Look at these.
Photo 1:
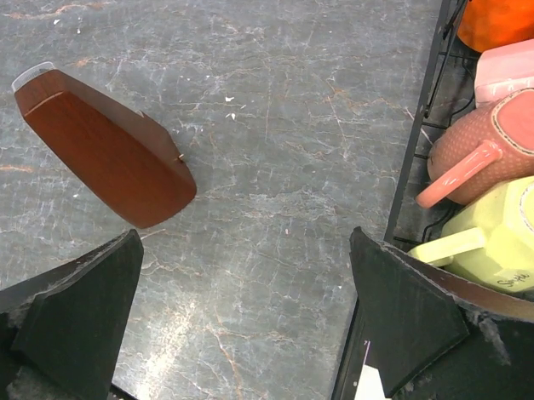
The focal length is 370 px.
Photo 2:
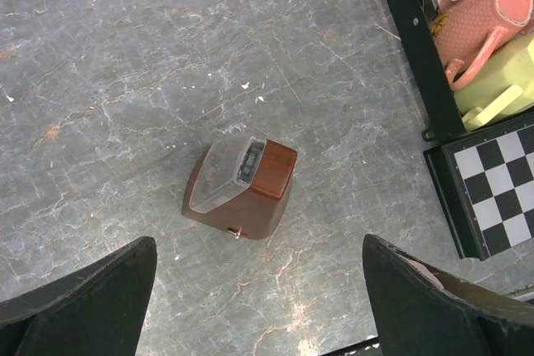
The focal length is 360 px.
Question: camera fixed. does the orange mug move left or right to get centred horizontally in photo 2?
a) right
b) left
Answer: b)

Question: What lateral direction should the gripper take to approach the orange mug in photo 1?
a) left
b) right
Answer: b)

